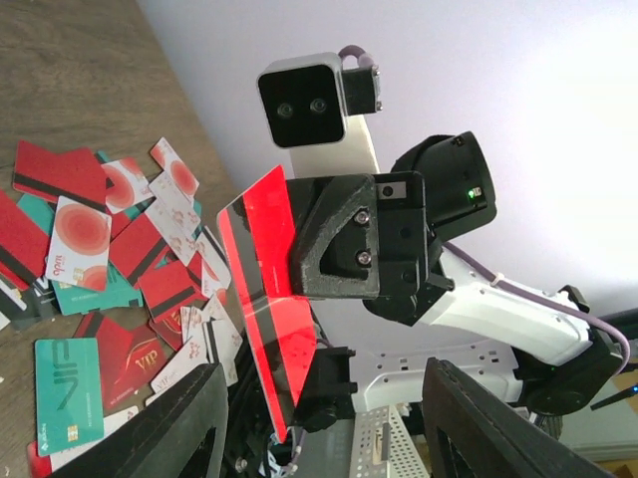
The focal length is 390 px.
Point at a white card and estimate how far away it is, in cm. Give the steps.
Position in the image: (81, 238)
Edge pixels: (51, 238), (107, 249)
Size in the image = sqrt((107 - 51)^2 + (249 - 238)^2) = 57 px
Actual size: about 5.1 cm
Distance from the camera = focal length * actual size / size in the image = 390 * 5.1 / 57 = 34.9 cm
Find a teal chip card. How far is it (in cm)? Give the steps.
Position in the image: (70, 415)
Edge pixels: (66, 339), (70, 446)
Size in the image = sqrt((70 - 66)^2 + (446 - 339)^2) = 107 px
Actual size: about 8.4 cm
Distance from the camera = focal length * actual size / size in the image = 390 * 8.4 / 107 = 30.6 cm
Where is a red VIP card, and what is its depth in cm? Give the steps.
Position in the image: (47, 174)
Edge pixels: (15, 169), (106, 180)
Size in the image = sqrt((106 - 15)^2 + (180 - 169)^2) = 92 px
Actual size: about 8.8 cm
Distance from the camera = focal length * actual size / size in the image = 390 * 8.8 / 92 = 37.3 cm
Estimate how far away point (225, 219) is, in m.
0.101
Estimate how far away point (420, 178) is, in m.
0.216
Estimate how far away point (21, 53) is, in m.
0.385
